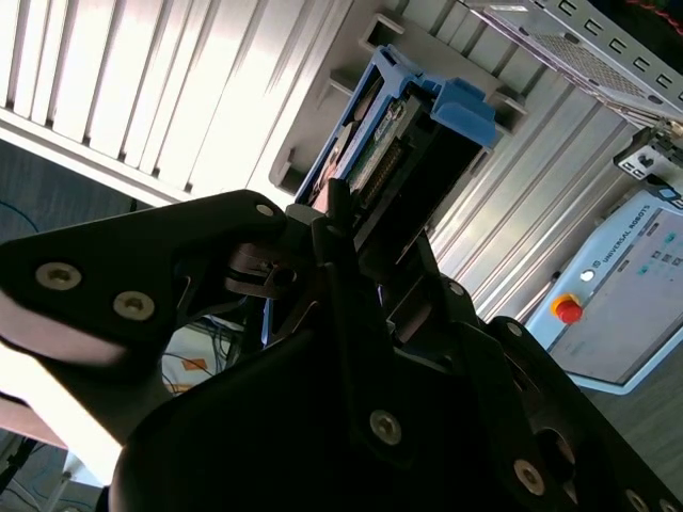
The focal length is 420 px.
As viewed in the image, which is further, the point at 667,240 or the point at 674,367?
the point at 674,367

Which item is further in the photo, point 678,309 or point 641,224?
point 678,309

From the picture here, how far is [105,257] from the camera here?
0.076 metres

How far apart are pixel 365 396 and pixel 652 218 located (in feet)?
1.826

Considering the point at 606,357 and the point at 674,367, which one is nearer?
the point at 606,357

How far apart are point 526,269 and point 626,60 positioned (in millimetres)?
329

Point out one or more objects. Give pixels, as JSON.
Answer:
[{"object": "disk", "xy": [410, 139]}]

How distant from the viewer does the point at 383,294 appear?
0.138 metres

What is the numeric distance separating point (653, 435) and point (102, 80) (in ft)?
8.806

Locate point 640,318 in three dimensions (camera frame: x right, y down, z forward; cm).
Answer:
(41.2, 8.9, 57.3)

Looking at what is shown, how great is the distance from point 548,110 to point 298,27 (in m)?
0.278

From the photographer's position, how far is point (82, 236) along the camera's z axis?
0.253 feet

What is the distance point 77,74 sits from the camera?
434 mm

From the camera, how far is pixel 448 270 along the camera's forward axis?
0.559 metres

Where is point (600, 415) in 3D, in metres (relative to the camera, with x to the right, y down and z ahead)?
(0.062, 0.039, 0.099)

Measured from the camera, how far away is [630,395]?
6.354 ft

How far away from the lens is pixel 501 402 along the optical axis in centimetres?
8.2

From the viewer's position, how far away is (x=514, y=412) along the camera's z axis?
0.267 ft
